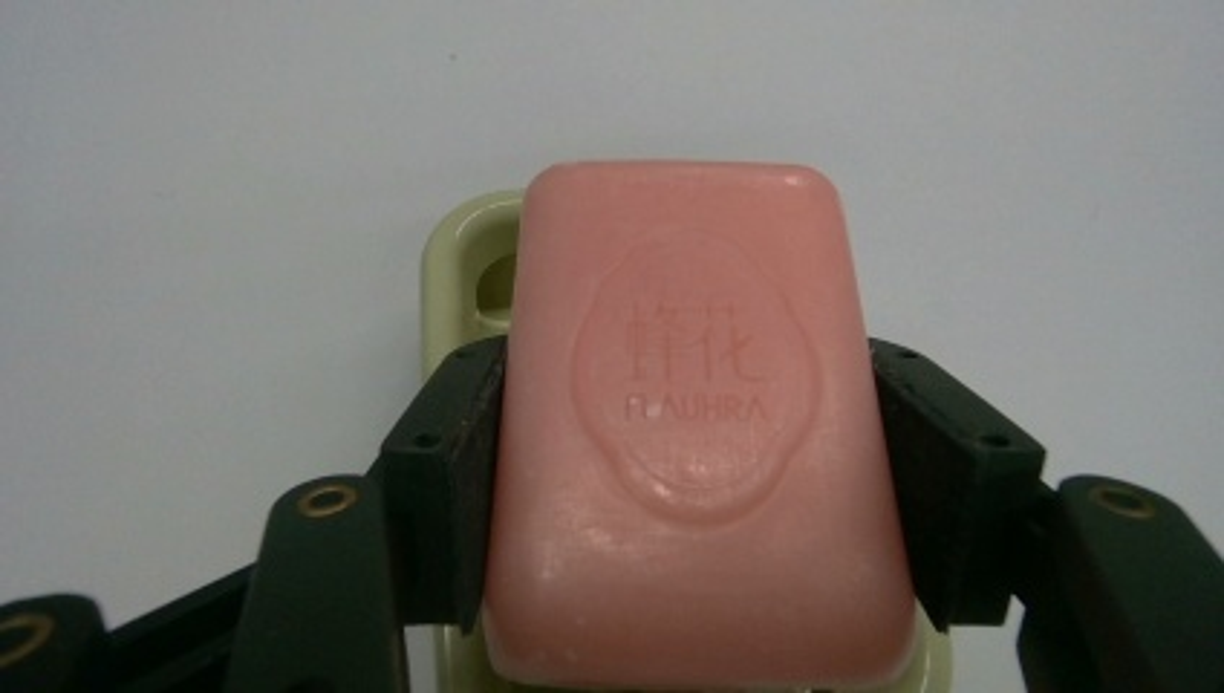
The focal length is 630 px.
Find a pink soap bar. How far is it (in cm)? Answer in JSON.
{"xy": [700, 552], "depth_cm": 6.6}
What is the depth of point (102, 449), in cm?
14.3
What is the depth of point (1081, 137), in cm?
20.6
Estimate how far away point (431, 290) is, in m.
0.13
